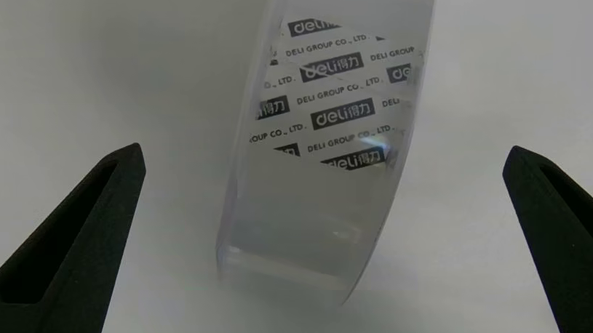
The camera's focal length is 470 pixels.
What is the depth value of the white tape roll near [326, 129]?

The camera is 10.0 centimetres from the white tape roll near [326, 129].

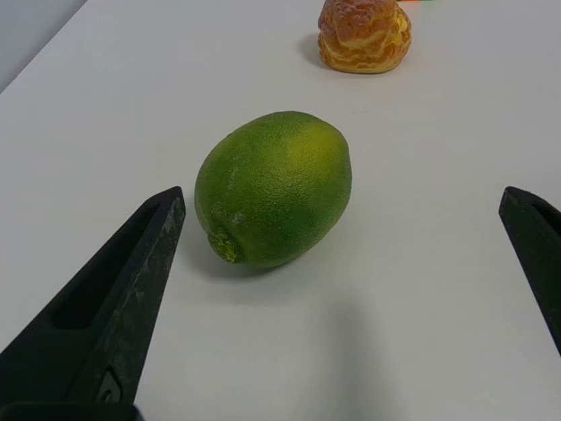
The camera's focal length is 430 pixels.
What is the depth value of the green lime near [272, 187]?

The camera is 17.7 centimetres from the green lime near [272, 187].

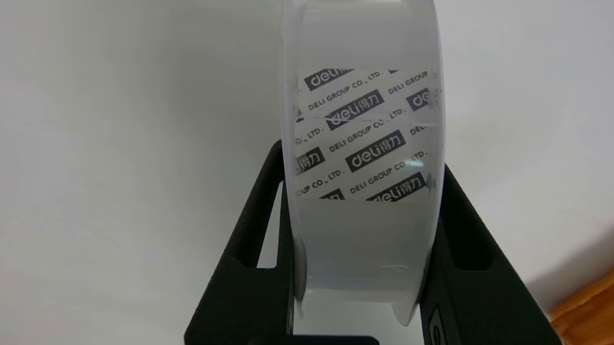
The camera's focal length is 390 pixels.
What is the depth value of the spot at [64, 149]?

The camera is 20.4 centimetres from the spot at [64, 149].

